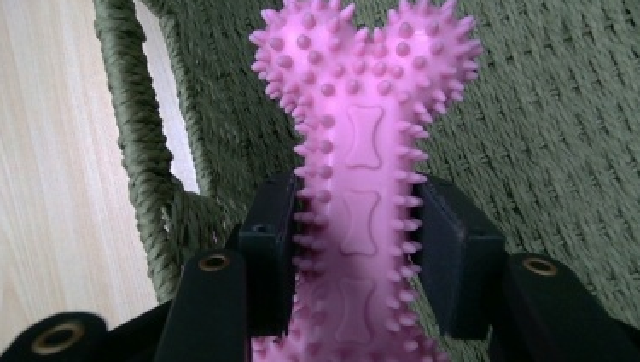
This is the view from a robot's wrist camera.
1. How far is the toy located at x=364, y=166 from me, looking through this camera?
About 3.0 in.
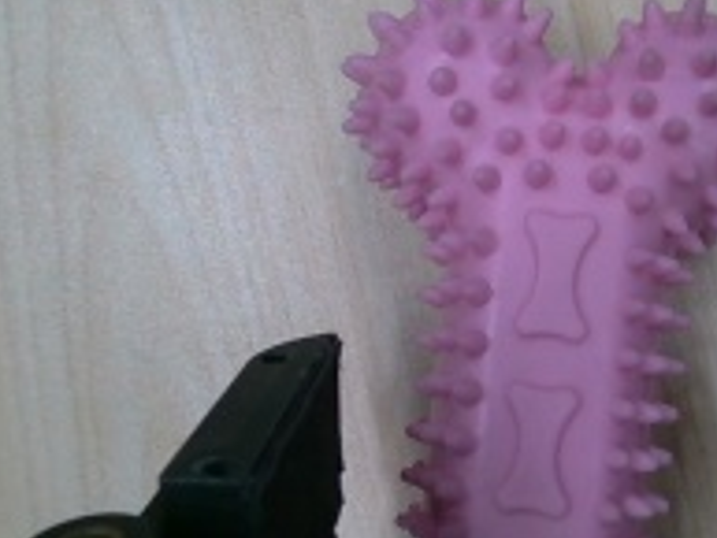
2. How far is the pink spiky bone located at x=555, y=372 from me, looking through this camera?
About 3.8 in.
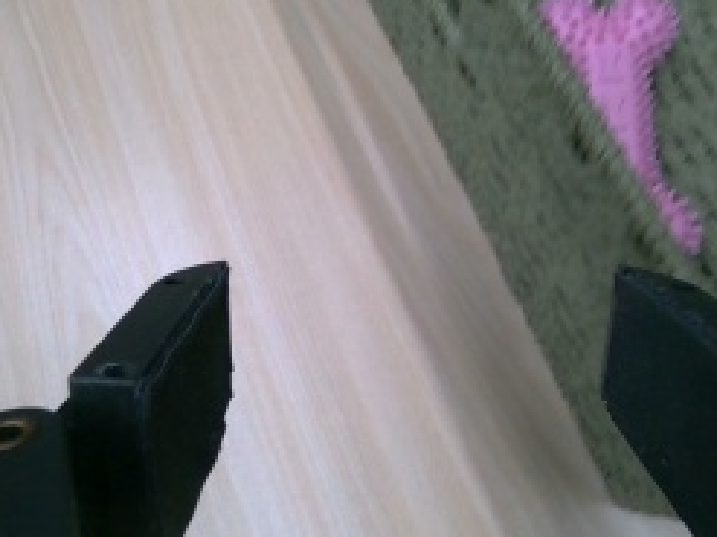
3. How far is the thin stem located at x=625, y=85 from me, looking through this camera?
About 9.3 in.
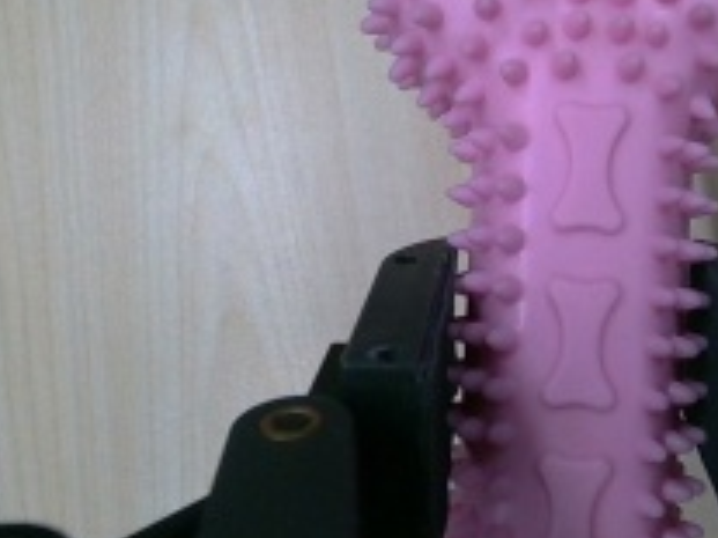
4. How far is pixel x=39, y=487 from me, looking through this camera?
About 8.5 in.
